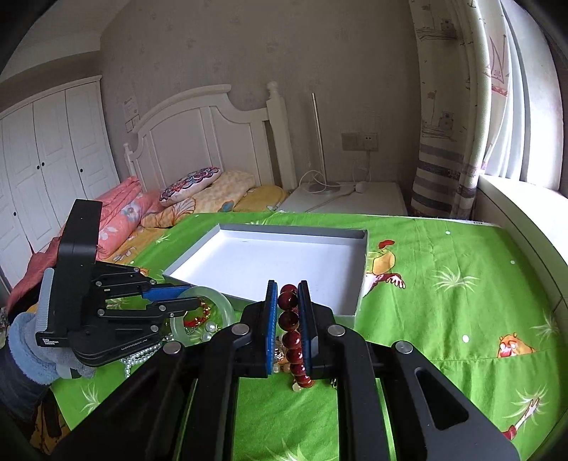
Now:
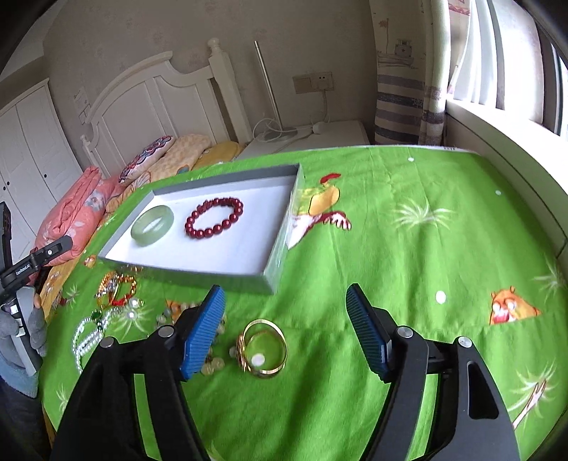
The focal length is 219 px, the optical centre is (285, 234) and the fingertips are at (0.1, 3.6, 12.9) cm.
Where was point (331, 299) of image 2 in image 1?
[393, 337]
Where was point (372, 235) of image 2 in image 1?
[420, 293]
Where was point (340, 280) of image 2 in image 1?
[399, 324]
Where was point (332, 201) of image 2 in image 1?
[390, 264]
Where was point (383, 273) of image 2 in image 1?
[429, 321]
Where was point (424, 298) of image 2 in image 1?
[455, 338]
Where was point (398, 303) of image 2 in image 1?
[438, 341]
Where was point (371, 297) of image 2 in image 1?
[421, 336]
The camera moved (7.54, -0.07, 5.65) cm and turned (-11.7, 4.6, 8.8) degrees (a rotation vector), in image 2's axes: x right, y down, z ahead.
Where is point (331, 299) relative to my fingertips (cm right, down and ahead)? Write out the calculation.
Match in image 1: (393, 337)
Lens distortion: too large to triangulate
Depth ≈ 16.2 cm
Right of the camera ≈ 3.5 cm
Down from the camera ≈ 5.0 cm
Offset = (right, down, depth) - fingertips = (3.5, 5.0, 16.2) - (0.1, 3.6, 12.9) = (3.4, 1.4, 3.3) cm
Is that point where the fingertips would close? no
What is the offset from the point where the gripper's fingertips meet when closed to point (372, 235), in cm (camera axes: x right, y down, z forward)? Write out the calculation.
Match in image 1: (420, 293)
Lens distortion: too large to triangulate
Depth ≈ 19.8 cm
Right of the camera ≈ 8.3 cm
Down from the camera ≈ 0.1 cm
Offset = (right, down, depth) - fingertips = (8.3, 0.1, 19.8) - (0.1, 3.6, 12.9) = (8.2, -3.5, 6.9) cm
Is that point where the fingertips would close? no
